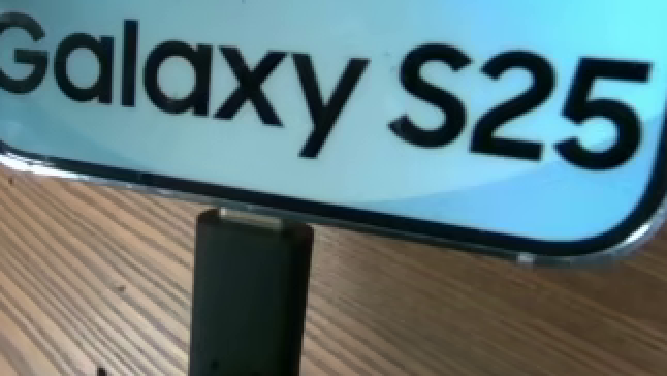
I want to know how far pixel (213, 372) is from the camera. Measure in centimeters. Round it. Approx. 7 cm
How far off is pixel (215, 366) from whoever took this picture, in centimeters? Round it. Approx. 7 cm
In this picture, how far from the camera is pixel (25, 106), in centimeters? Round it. Approx. 7 cm
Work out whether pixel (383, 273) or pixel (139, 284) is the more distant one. Pixel (139, 284)
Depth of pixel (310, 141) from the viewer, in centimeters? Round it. Approx. 6 cm
